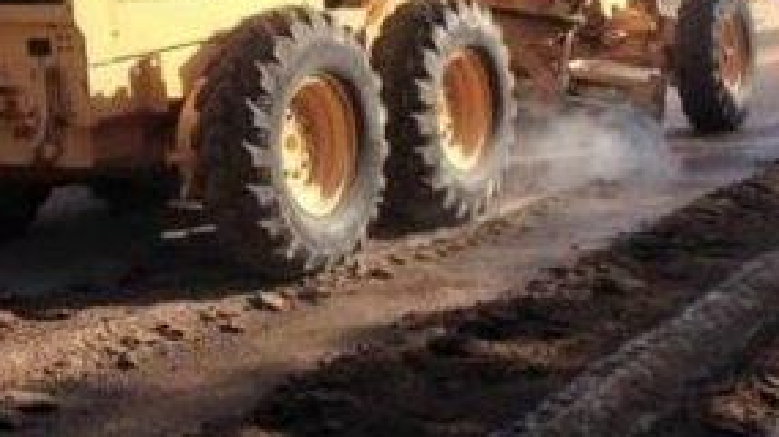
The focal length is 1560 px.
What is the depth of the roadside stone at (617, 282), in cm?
709.0
